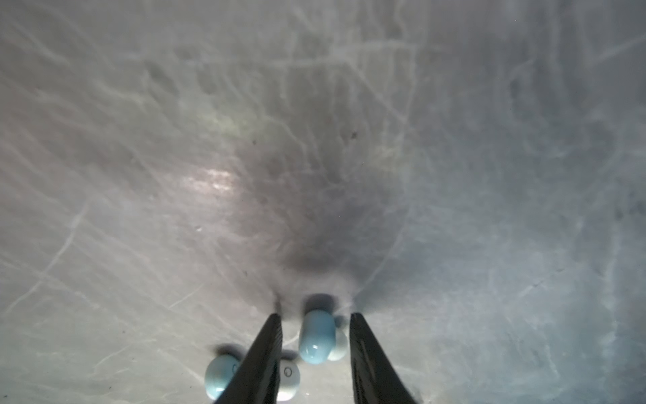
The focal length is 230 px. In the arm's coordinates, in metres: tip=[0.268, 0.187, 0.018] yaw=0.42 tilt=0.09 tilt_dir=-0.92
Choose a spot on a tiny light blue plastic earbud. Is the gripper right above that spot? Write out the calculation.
Tiny light blue plastic earbud: pixel (316, 337)
Spot straight below the gripper: (313, 324)
Error right in the image ≈ 0.002 m
Error up in the image ≈ 0.001 m
Image right, in the arm's axes = (cos(yaw), sin(yaw)) = (cos(0.42), sin(0.42)) = (0.913, 0.408)
Image up, in the arm's axes = (-sin(yaw), cos(yaw)) = (-0.408, 0.913)
Move = error right × image right + error up × image up = 0.002 × (0.913, 0.408) + 0.001 × (-0.408, 0.913) = (0.001, 0.002) m
Goal = tip + move = (0.268, 0.187) + (0.001, 0.002) = (0.269, 0.189) m
Distance to move = √(0.001² + 0.002²) = 0.002 m
Lined up (within 0.02 m)? 0.002 < 0.02, so yes
